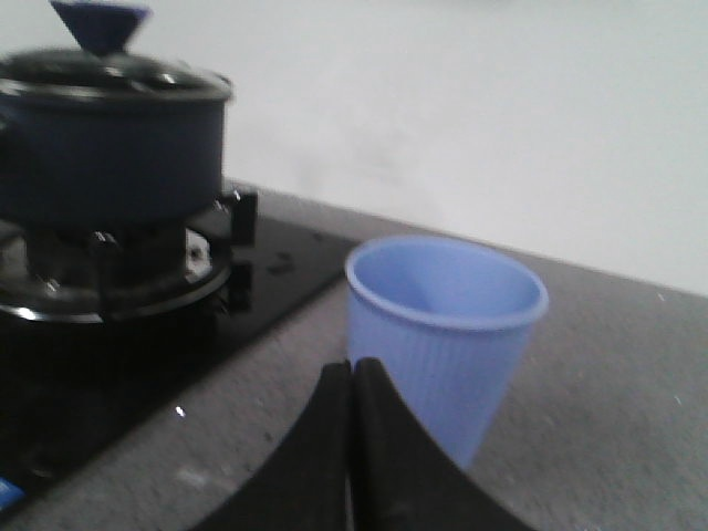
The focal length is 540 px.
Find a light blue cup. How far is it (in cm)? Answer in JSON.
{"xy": [444, 309], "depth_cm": 25.0}
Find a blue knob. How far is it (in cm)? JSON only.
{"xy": [102, 27], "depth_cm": 33.9}
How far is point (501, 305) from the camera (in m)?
0.230
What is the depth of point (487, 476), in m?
0.264
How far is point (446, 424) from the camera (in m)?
0.205
